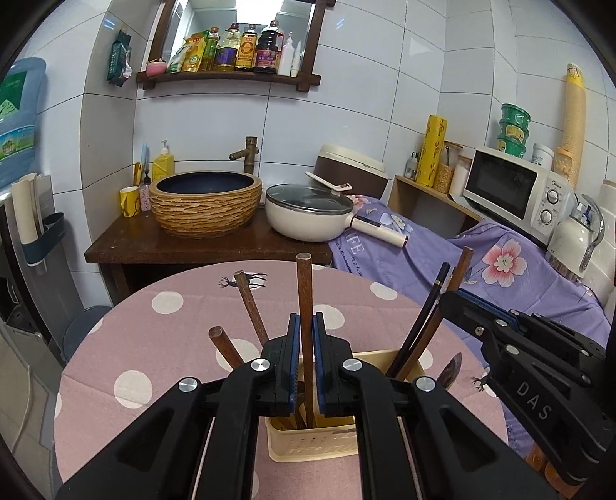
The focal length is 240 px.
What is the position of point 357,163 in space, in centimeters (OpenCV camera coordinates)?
(18.5, -35.7, 82.2)

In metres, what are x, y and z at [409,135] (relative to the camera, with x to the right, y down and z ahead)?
(0.532, -0.645, 1.033)

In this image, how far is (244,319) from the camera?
41.5 centimetres

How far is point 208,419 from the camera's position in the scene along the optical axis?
65mm

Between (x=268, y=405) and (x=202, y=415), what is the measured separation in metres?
0.024

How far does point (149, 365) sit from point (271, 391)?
1.108 ft

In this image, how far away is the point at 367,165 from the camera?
858mm

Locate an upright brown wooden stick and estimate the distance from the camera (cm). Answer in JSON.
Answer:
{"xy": [304, 291], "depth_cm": 11.7}

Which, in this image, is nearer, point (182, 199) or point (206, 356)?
point (206, 356)

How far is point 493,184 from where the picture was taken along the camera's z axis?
0.670m

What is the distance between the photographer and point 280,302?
0.472 metres

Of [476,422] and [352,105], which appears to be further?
[352,105]

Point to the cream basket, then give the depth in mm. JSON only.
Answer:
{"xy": [308, 445], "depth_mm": 163}

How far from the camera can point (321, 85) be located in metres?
0.821

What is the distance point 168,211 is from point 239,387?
0.631 meters

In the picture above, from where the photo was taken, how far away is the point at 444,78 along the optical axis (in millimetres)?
851

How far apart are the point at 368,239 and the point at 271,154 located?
1.865 ft

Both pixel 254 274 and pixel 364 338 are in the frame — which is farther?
pixel 254 274

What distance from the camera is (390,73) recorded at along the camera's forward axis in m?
0.832
